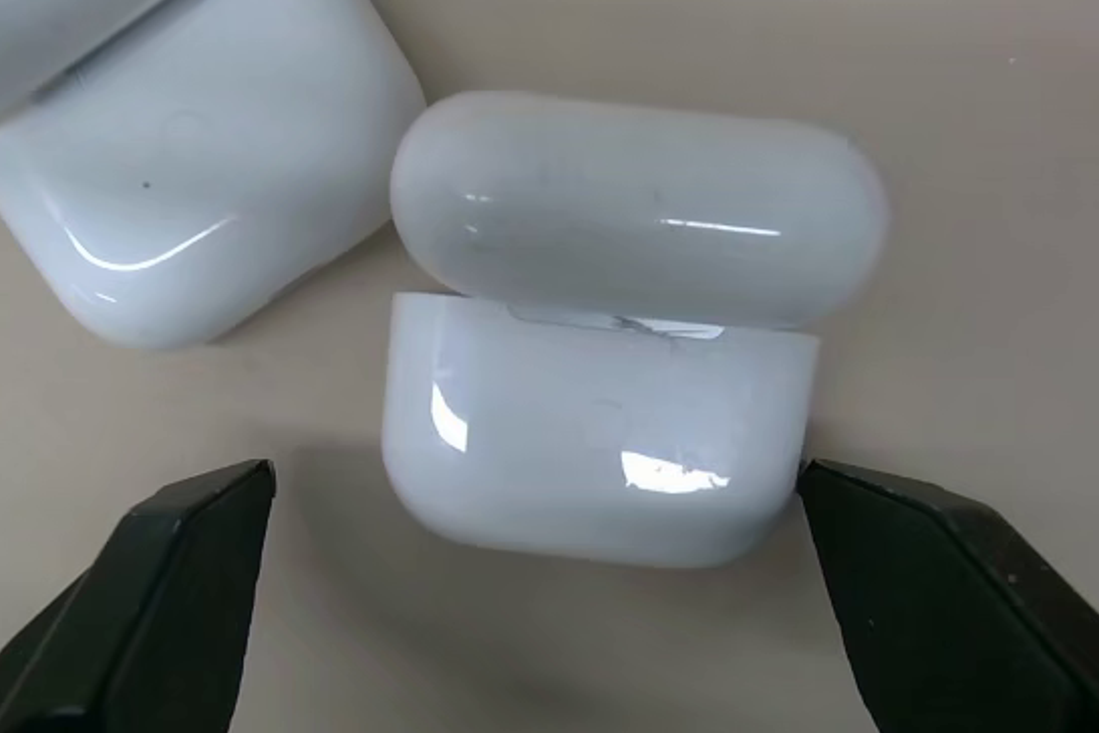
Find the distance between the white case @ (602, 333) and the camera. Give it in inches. 3.3 inches
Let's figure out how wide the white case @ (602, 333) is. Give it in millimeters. 47 millimeters
